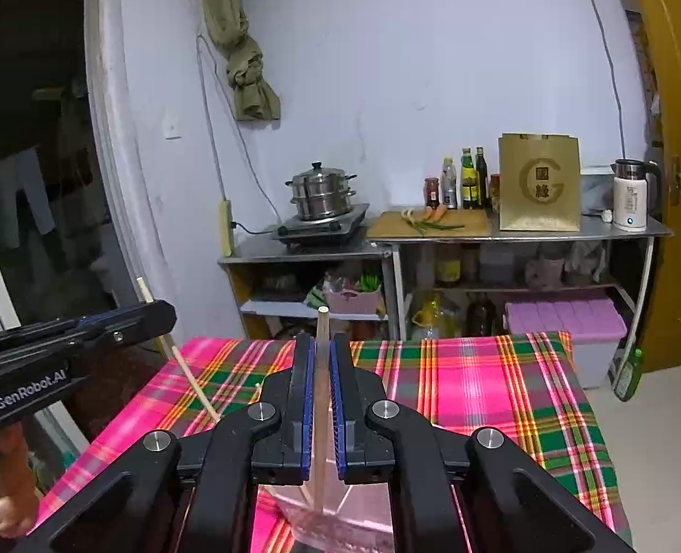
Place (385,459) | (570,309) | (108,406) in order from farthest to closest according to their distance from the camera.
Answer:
(108,406) → (570,309) → (385,459)

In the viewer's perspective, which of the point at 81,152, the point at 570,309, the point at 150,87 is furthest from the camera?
the point at 81,152

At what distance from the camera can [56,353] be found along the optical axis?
88 millimetres

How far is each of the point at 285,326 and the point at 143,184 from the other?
0.95 metres

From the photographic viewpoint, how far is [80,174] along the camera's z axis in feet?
7.19

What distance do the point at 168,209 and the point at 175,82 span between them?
20.79 inches

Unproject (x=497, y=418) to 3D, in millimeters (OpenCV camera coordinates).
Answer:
(222, 201, 407)

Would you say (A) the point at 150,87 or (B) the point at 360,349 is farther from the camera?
(A) the point at 150,87

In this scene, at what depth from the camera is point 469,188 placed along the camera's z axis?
135.2 cm

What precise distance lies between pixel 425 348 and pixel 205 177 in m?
1.12

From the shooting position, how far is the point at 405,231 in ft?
3.80

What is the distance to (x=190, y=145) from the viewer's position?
1180 mm

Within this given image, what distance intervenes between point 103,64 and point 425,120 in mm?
1345

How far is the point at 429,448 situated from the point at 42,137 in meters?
3.17

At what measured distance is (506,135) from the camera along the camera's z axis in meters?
0.91

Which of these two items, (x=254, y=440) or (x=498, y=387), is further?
(x=498, y=387)

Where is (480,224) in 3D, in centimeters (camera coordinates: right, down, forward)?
(50.0, -17.8, 111.7)

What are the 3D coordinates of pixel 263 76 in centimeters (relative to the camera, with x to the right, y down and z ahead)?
(-38.0, -101.5, 145.9)

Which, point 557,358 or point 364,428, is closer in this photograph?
point 364,428

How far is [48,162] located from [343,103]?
2.44 m

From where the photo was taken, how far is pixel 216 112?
129.4 centimetres

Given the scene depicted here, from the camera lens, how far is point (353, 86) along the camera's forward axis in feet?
4.49

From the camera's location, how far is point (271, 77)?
145.2 centimetres
